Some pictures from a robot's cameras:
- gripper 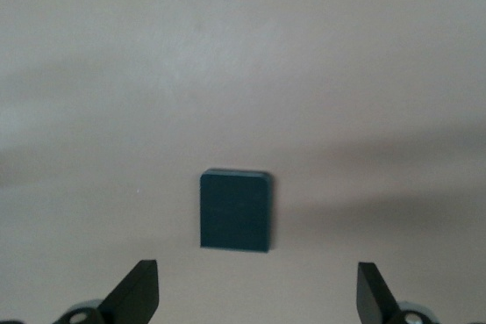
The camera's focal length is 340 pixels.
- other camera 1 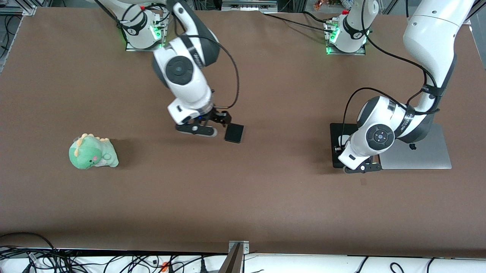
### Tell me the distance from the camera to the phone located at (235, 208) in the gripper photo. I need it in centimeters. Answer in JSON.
{"estimate_cm": 34.3}

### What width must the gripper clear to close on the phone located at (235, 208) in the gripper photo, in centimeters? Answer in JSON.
{"estimate_cm": 7.6}

